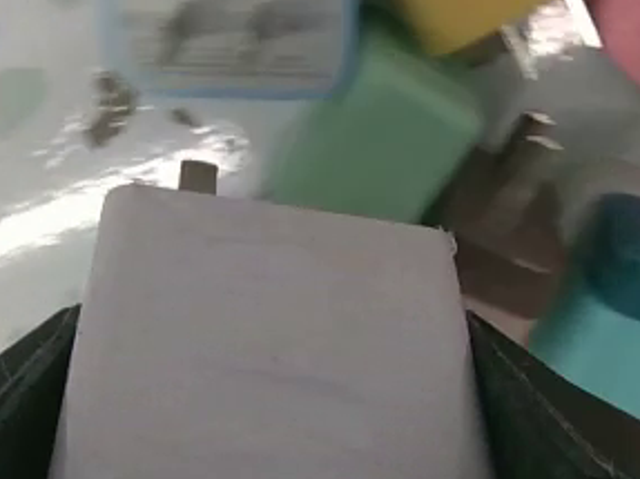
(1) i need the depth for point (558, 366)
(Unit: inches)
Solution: roughly 6.6 inches
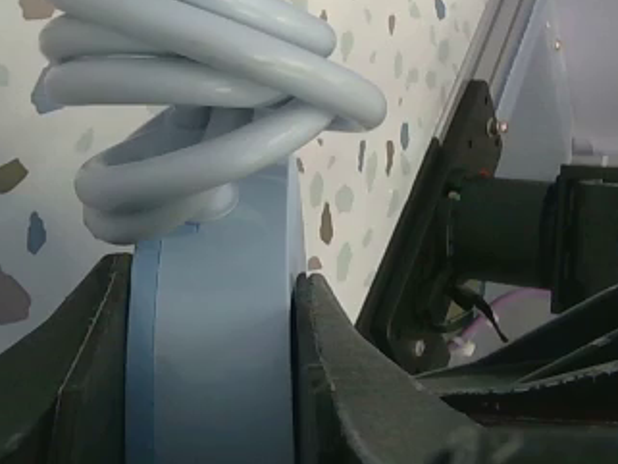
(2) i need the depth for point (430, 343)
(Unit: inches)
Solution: roughly 17.9 inches
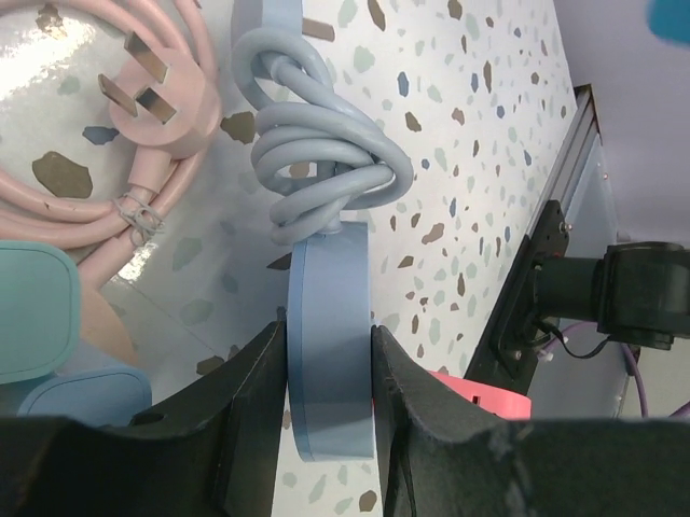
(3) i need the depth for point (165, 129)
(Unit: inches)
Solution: roughly 5.7 inches
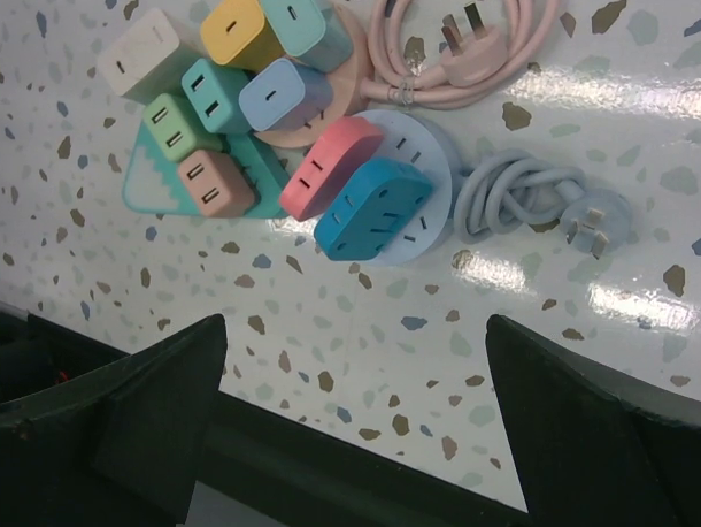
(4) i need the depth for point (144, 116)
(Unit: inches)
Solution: roughly 11.4 inches
